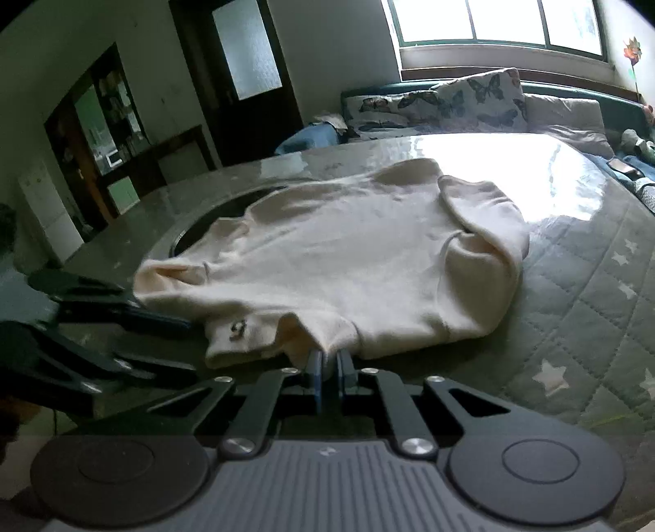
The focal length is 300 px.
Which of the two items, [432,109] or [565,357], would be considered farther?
[432,109]

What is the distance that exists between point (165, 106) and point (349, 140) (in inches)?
74.11

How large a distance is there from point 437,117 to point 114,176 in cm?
254.7

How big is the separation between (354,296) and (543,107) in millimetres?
1961

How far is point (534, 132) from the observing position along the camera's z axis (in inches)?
53.18

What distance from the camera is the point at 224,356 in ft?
0.669

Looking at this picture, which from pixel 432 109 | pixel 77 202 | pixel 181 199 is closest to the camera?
pixel 181 199

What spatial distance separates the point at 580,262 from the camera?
0.211 meters

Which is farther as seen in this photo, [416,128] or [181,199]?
[416,128]

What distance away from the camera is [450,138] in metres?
0.557

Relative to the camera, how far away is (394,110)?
5.265ft

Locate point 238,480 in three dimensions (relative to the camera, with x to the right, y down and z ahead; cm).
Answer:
(-1.7, 3.7, 4.7)

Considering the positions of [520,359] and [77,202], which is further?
[77,202]

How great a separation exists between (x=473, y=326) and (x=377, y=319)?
0.065 metres

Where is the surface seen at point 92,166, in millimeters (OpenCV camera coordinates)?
(-3395, -1693, 3132)

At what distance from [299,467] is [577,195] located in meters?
0.448

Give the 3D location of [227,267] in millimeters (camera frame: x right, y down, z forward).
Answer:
(-115, -19, 333)

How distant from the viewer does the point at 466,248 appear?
23.6 centimetres

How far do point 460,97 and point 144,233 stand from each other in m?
1.773

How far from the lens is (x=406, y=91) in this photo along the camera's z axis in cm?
163.1

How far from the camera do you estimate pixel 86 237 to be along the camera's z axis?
3.246 meters

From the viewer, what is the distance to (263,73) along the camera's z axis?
2.234 m

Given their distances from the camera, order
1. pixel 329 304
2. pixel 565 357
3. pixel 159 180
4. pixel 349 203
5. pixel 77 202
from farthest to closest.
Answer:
1. pixel 77 202
2. pixel 159 180
3. pixel 349 203
4. pixel 329 304
5. pixel 565 357
